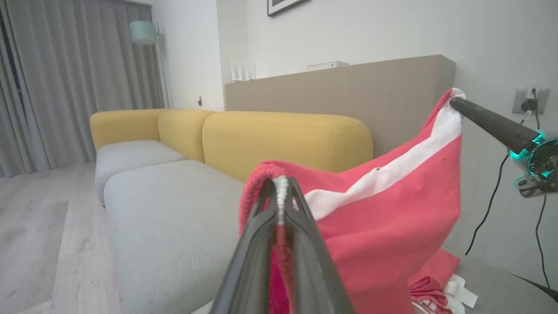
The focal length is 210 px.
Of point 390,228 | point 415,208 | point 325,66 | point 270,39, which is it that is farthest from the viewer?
point 270,39

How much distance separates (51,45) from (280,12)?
2.754 metres

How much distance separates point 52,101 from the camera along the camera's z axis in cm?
237.7

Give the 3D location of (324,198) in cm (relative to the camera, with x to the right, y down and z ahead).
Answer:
(2.9, 2.0, 13.7)

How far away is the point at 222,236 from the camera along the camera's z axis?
619mm

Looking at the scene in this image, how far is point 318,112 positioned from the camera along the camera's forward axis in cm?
109.3

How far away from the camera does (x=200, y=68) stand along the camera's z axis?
2.000 m

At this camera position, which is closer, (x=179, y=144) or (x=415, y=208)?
(x=415, y=208)

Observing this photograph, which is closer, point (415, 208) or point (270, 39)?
point (415, 208)

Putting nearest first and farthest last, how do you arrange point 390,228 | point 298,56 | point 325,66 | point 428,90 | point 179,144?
point 390,228
point 428,90
point 325,66
point 298,56
point 179,144

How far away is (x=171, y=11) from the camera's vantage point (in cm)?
232.4

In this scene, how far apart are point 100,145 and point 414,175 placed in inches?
109.81

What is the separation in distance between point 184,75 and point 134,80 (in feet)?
3.638

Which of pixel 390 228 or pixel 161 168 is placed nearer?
pixel 390 228

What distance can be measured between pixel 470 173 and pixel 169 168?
58.58 inches

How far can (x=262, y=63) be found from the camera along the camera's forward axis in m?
1.744

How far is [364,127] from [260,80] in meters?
0.831

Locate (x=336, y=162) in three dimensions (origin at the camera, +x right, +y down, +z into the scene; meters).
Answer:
(0.199, -0.013, 0.738)

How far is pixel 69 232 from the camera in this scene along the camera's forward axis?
122.1cm

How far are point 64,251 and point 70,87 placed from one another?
2.432 meters

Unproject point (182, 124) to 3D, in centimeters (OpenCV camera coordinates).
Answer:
(-78.9, -34.2, 174.8)

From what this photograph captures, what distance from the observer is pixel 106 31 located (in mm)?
2578

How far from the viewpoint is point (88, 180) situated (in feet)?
6.728
